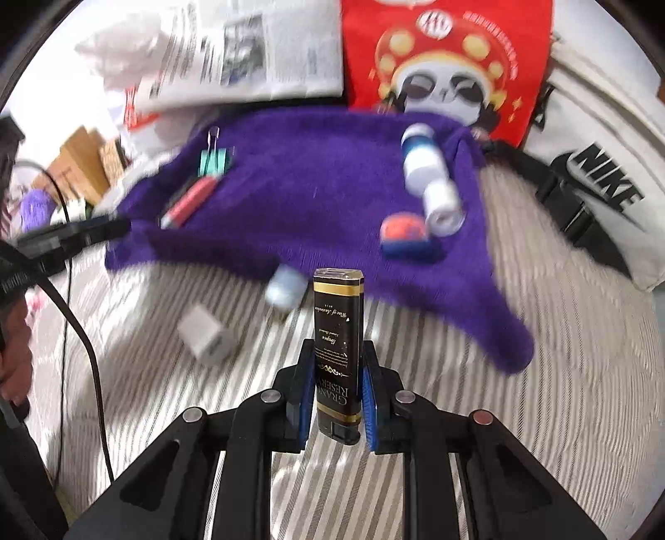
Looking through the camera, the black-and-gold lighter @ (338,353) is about 9.9 cm away.
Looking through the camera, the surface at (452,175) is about 20.2 cm away.
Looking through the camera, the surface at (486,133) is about 23.1 cm away.
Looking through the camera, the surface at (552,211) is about 18.8 cm away.
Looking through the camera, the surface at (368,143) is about 25.4 cm away.
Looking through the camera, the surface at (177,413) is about 13.5 cm away.
